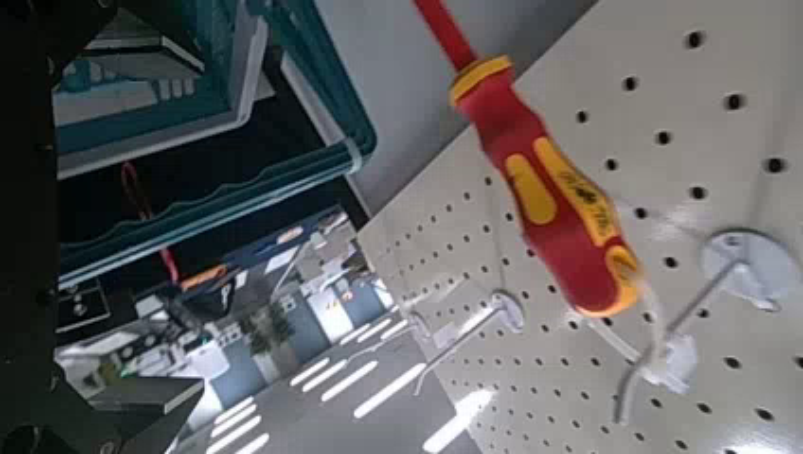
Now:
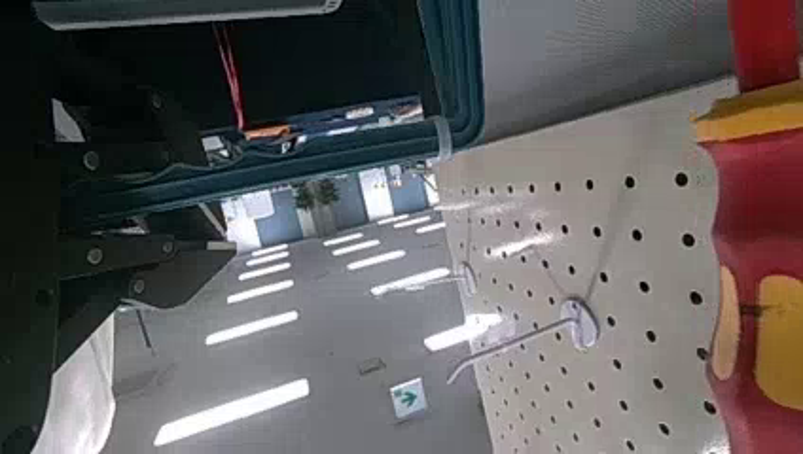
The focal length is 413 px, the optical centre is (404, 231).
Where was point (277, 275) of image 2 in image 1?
[249, 434]
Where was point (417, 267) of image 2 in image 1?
[393, 373]
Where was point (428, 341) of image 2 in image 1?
[427, 445]
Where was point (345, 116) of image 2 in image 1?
[277, 241]
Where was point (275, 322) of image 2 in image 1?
out of view
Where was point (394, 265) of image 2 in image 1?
[370, 379]
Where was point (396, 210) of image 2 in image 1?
[355, 324]
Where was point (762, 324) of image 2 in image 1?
[517, 184]
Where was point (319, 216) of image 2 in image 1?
[278, 356]
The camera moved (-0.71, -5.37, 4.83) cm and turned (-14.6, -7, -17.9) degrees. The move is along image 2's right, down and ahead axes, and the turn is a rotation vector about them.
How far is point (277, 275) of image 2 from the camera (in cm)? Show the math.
In image 1: (249, 434)
Lens distortion: small
With the camera's turn undone = (249, 434) rotated by (14.6, 7, 17.9) degrees = (279, 269)
Parallax in y = 269 - 275 = -6 px, too small to triangulate
Estimated depth ~ 558.2 cm
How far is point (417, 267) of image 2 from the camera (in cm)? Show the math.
In image 1: (393, 373)
Lens distortion: small
With the camera's turn undone = (393, 373) rotated by (14.6, 7, 17.9) degrees = (417, 262)
Parallax in y = 262 - 267 = -5 px, too small to triangulate
Estimated depth ~ 516.2 cm
